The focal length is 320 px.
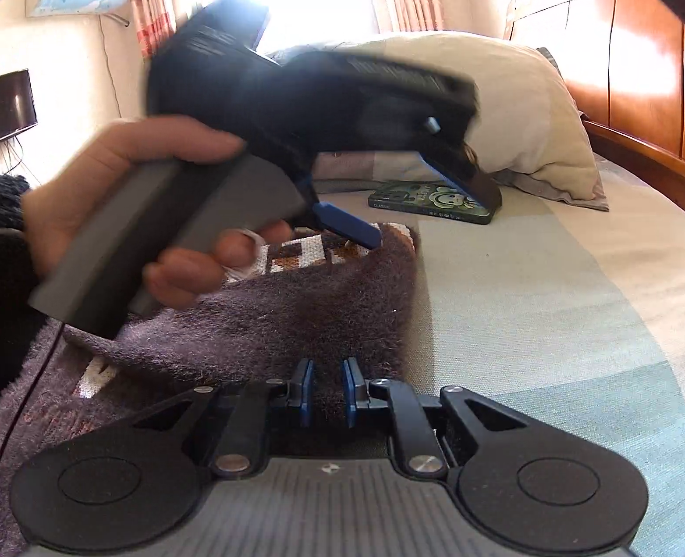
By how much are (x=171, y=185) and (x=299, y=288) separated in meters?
0.123

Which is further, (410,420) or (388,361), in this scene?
(388,361)

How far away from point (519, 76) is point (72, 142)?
2480 millimetres

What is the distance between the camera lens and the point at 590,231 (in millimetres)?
280

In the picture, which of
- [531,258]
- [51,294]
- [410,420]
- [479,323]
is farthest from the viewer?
[531,258]

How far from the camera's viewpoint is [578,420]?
127 millimetres

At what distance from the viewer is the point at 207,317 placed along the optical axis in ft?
0.711

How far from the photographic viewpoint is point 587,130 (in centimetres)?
57.8

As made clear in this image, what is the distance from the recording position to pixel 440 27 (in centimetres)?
162.7

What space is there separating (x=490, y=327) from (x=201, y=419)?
18.9 cm

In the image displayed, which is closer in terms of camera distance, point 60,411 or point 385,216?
point 60,411

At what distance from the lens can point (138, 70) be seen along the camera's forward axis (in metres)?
1.914

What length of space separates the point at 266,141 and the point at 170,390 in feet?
0.510

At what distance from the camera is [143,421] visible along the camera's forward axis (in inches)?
2.43

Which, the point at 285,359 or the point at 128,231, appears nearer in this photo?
the point at 128,231

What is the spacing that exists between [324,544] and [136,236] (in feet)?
0.412

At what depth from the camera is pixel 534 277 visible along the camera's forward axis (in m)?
0.238

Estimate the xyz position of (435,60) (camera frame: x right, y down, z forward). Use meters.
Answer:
(0.136, -0.313, 0.380)

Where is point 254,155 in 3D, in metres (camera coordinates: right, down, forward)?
(-0.038, -0.055, 0.134)

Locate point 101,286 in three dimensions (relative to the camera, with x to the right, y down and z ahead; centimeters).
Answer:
(-9.7, 0.2, 10.6)

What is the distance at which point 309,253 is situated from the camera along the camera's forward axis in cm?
26.7

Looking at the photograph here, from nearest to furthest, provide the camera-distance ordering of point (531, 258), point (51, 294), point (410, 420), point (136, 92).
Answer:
point (410, 420) → point (51, 294) → point (531, 258) → point (136, 92)

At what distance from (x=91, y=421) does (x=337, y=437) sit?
0.586ft
